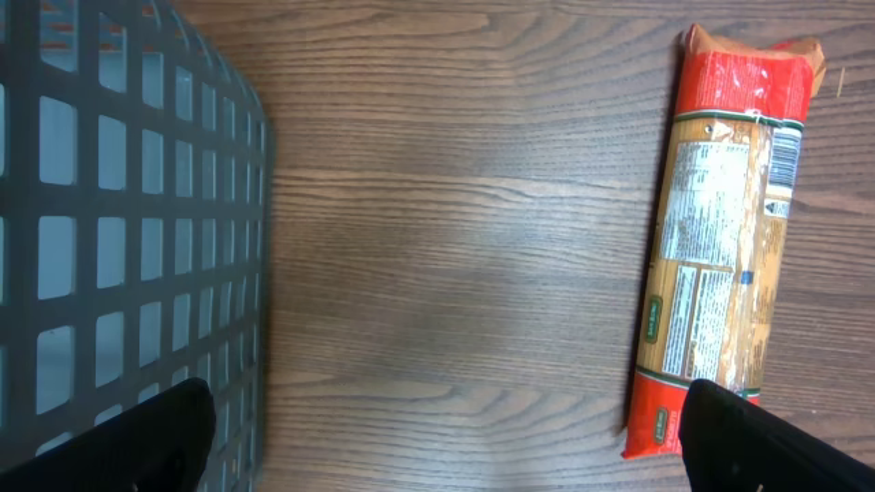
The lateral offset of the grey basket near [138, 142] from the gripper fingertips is 131 mm left.
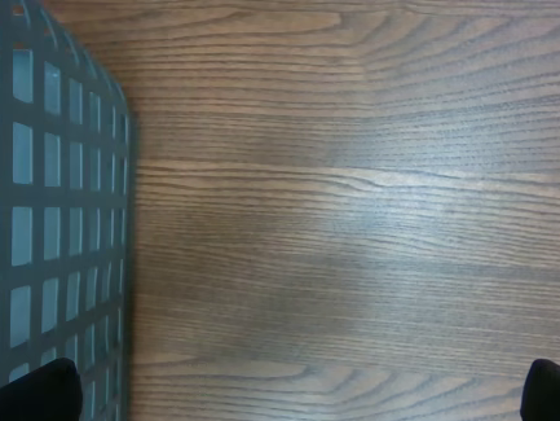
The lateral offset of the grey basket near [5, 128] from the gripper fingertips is 131 mm left.
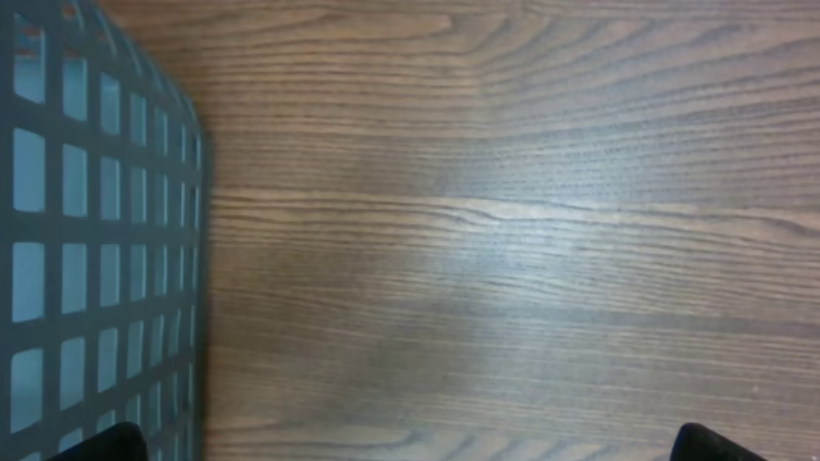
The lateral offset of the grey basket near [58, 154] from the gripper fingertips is 132 mm left.
